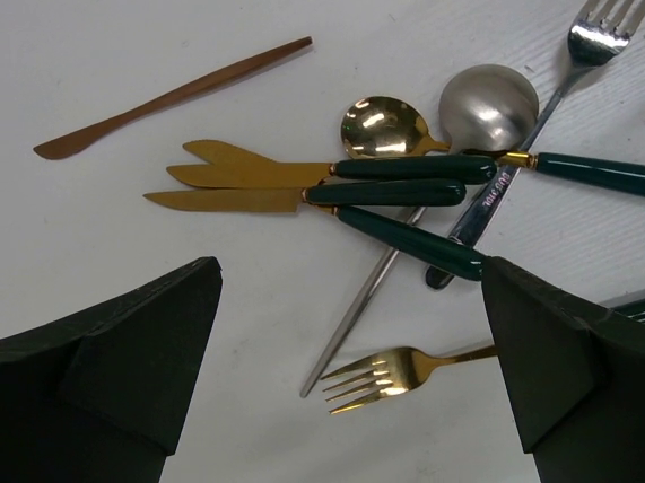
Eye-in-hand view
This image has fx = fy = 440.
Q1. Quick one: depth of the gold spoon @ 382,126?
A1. About 225mm from the camera.

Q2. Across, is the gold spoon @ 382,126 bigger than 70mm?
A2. no

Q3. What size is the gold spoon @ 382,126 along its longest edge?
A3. Probably 45mm.

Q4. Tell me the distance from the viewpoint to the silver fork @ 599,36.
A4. The depth is 206mm.

